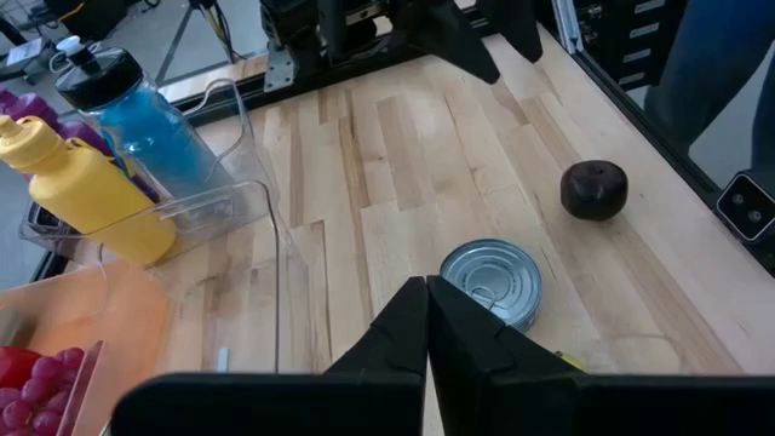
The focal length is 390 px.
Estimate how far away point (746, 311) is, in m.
0.292
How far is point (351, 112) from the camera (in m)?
0.570
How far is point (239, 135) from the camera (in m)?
0.603
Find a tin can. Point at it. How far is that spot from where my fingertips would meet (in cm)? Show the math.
Where the fingertips would meet: pixel (427, 290), depth ~ 11.0 cm
Tin can: pixel (488, 267), depth ~ 33.5 cm
Forward = object depth - fingertip depth = 33.5 - 11.0 = 22.5 cm
Right of the fingertips ~ 7.3 cm
Down from the fingertips ~ 2.0 cm
Straight-line distance = sqrt(forward**2 + right**2 + down**2) = sqrt(22.5**2 + 7.3**2 + 2.0**2) = 23.7 cm
